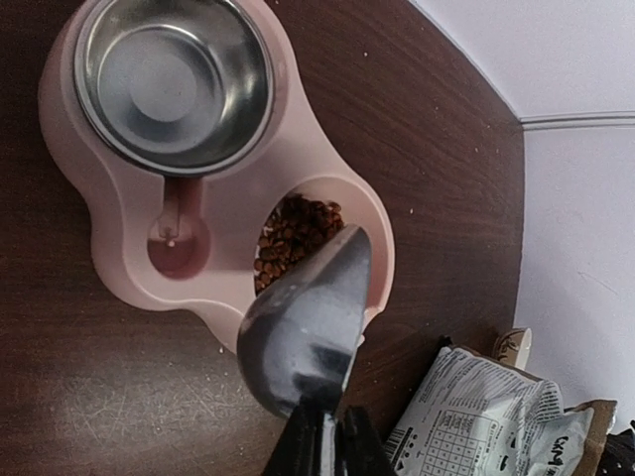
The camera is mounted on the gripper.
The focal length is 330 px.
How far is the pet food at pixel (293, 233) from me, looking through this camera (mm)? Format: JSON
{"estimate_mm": 237}
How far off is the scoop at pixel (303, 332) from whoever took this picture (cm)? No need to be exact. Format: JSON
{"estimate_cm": 9}
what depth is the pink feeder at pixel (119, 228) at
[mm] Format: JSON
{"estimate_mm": 133}
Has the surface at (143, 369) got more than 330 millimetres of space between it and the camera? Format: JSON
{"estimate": false}
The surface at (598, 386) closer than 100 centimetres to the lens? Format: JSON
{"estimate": true}
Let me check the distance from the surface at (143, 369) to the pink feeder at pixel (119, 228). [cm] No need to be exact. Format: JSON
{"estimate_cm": 10}
